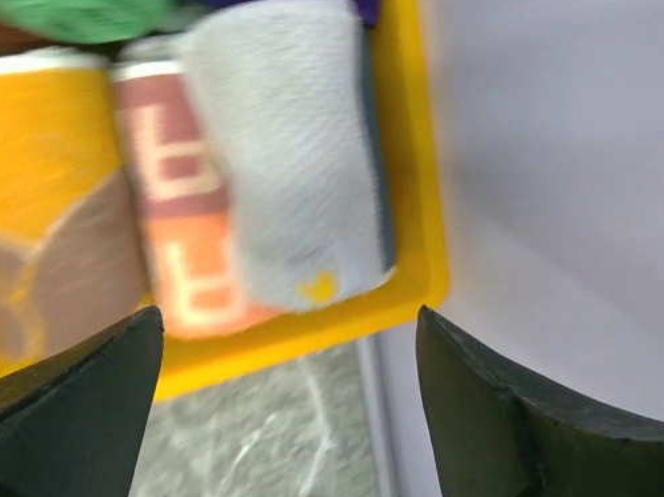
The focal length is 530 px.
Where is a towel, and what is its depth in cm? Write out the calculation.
Position in the image: (272, 65)
Endpoints: (262, 1), (331, 302)
Apparent span = sqrt((331 - 262)^2 + (302 - 1)^2) = 309 px
Actual span ≈ 11.7 cm
Depth = focal length * actual span / apparent span = 530 * 11.7 / 309 = 20.1 cm
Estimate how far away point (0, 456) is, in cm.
7.2
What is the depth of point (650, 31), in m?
0.154
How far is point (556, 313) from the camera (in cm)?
22.0
